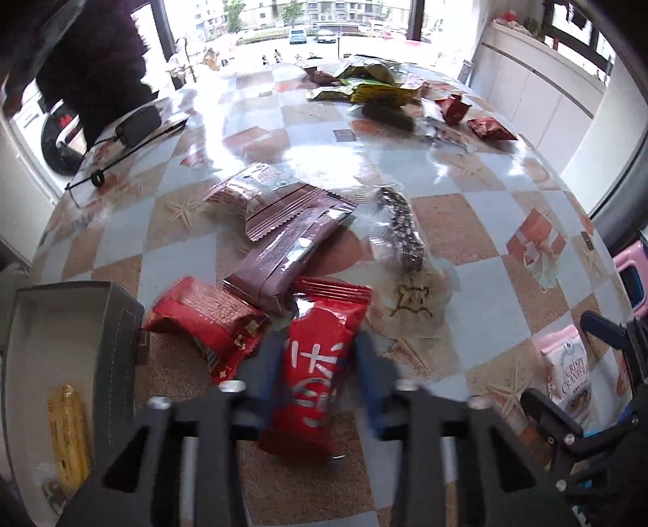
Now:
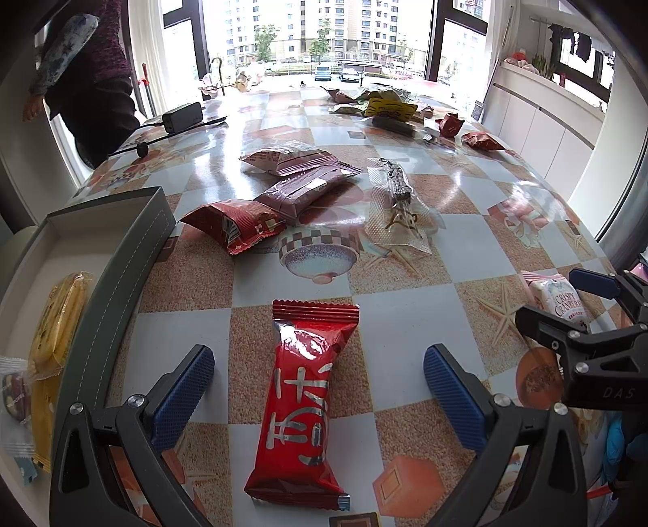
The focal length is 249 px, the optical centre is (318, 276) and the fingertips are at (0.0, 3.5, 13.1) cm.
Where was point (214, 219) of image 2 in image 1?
[184, 333]
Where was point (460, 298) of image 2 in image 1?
[469, 389]
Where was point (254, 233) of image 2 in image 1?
[235, 350]
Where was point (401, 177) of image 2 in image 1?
[410, 226]
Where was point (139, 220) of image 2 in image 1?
[104, 333]
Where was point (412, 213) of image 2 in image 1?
[423, 285]
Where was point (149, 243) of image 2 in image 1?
[122, 354]
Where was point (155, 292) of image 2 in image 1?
[147, 405]
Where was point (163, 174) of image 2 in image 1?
[121, 219]
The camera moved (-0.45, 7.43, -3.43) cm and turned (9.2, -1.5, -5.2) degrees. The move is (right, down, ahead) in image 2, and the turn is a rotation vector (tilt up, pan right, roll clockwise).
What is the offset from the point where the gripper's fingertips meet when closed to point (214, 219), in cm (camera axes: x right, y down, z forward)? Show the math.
Same point in image 1: (184, 333)
Lens distortion: significant, but it mostly cancels in the depth
Without the rotation = (184, 333) rotated by (-9.2, 1.5, 5.2) degrees = (180, 363)
Shift in y = 363 − 219 = 144 px
Pixels from centre = 363 − 276 = 87 px
Depth = (focal length × move down − pixels from centre × move ahead) / shift = (249 × 7.43 − 87 × (-3.43)) / 144 = (1850.07 − (-298.41)) / 144 = 2148.48 / 144 = 14.9 cm
Right of the camera ≈ -6.7 cm
Down from the camera ≈ -3.7 cm
From the fingertips = (right, down, depth) − fingertips = (-6.7, -3.7, 14.9) − (0.0, 3.5, 13.1) = (-6.7, -7.2, 1.8) cm
Would closing now pinch that exact spot? no
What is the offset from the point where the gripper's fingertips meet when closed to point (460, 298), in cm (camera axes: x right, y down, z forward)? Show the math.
Same point in image 1: (469, 389)
Lens distortion: too large to triangulate
Depth ≈ 13.1 cm
Right of the camera ≈ 8.5 cm
Down from the camera ≈ 1.3 cm
From the fingertips = (right, down, depth) − fingertips = (8.5, 1.3, 13.1) − (0.0, 3.5, 13.1) = (8.5, -2.2, 0.0) cm
Would closing now pinch that exact spot? no
